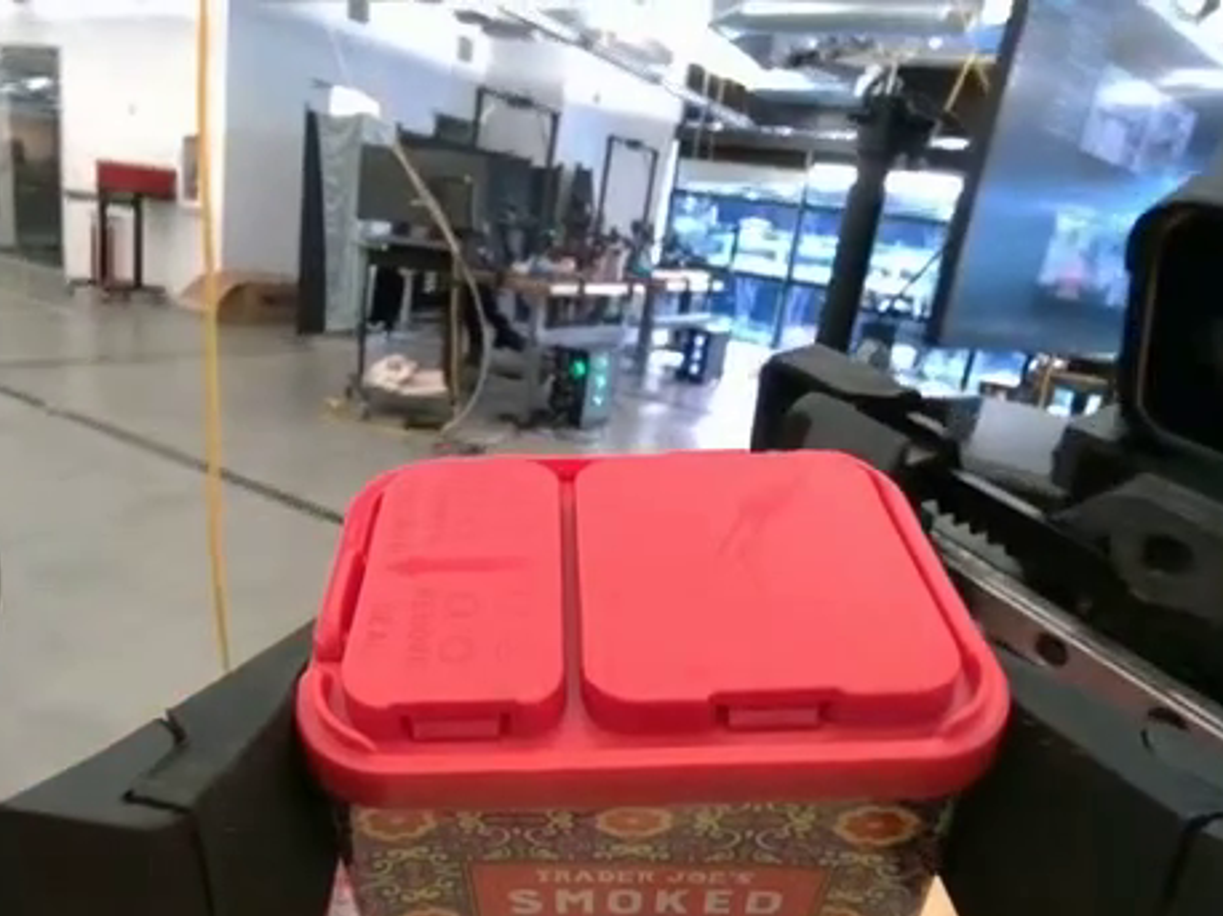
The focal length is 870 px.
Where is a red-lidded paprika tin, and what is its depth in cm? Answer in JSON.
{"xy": [642, 628], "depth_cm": 8.2}
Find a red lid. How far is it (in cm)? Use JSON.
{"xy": [484, 799], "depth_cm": 7.6}
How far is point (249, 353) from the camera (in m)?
5.56
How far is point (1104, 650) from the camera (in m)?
0.14
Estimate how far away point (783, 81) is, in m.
5.41
